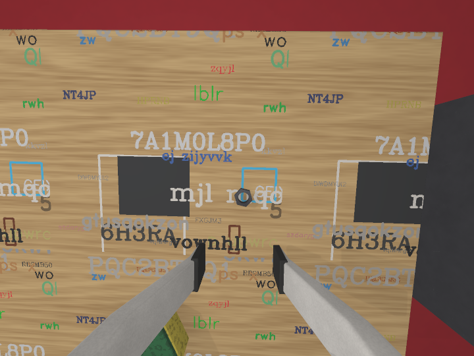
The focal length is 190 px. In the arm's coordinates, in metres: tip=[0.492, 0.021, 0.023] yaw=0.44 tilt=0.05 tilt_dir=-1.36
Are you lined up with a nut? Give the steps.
Nut: pixel (241, 202)
Going straight down, the gripper lands at: (240, 225)
Offset right in the image ≈ 0.001 m
Offset up in the image ≈ 0.031 m
Image right, in the arm's axes = (cos(yaw), sin(yaw)) = (cos(0.44), sin(0.44)) = (0.905, 0.426)
Image up, in the arm's axes = (-sin(yaw), cos(yaw)) = (-0.426, 0.905)
Move = offset right × image right + offset up × image up = 0.001 × (0.905, 0.426) + 0.031 × (-0.426, 0.905) = (-0.012, 0.028) m
New position = tip + move = (0.492, 0.021) + (-0.012, 0.028) = (0.480, 0.049) m
Distance to move = √((-0.012)² + 0.028²) = 0.030 m
Lined up (within 0.02 m)? 0.030 ≥ 0.02, so no
